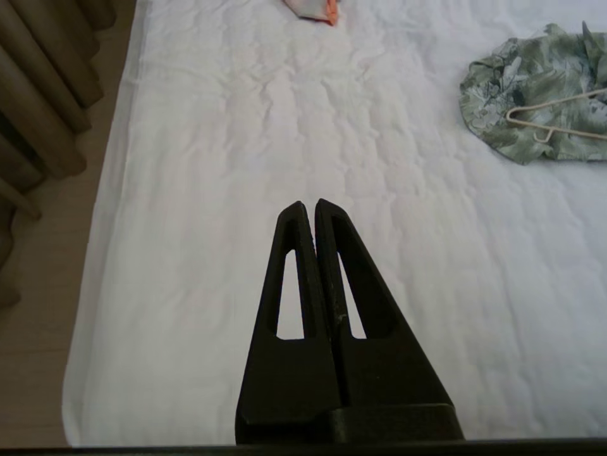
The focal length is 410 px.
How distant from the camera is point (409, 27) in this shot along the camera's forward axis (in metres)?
0.827

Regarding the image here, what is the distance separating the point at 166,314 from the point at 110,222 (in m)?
0.205

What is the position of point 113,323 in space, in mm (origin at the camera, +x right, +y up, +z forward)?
(-281, -141, 584)

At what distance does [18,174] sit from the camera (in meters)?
1.396

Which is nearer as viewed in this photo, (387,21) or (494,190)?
(494,190)

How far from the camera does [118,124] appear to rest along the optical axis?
0.773 meters

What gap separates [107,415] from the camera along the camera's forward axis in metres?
0.518

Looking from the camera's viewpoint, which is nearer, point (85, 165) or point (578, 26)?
point (578, 26)

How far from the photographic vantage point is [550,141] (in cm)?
65.7

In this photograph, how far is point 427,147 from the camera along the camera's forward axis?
693 mm

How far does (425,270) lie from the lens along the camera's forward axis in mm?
589

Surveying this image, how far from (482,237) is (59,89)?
1505 millimetres

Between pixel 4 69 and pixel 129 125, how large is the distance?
0.727 m

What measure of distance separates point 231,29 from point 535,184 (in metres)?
0.650

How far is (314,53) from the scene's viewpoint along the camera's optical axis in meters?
0.813

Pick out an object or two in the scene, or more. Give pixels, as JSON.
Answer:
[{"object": "orange garment", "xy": [315, 9]}, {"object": "hanger", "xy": [584, 114]}]

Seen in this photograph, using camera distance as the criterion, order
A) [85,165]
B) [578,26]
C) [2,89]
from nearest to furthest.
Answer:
[578,26] → [2,89] → [85,165]

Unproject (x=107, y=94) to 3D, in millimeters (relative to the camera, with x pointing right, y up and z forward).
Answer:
(-874, 597, 1775)
